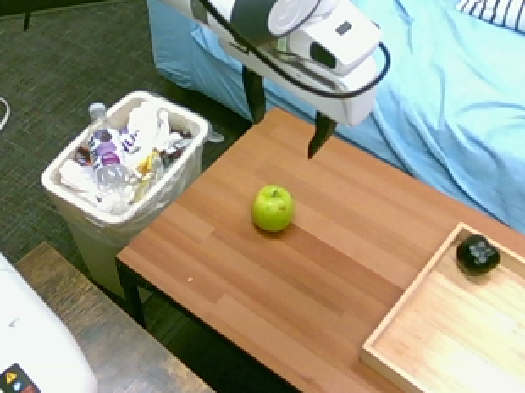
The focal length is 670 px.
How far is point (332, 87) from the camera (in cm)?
71.4
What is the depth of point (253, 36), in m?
0.590
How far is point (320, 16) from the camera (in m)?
0.669
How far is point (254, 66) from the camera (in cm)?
80.6
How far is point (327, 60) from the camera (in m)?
0.674
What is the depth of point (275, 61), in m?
0.760
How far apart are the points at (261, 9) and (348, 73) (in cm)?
15.3
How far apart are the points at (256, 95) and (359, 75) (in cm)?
18.0
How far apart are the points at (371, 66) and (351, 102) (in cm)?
4.2
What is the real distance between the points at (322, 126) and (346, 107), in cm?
6.5
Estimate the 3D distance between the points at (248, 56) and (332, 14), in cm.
14.2
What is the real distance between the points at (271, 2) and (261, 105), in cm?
29.3
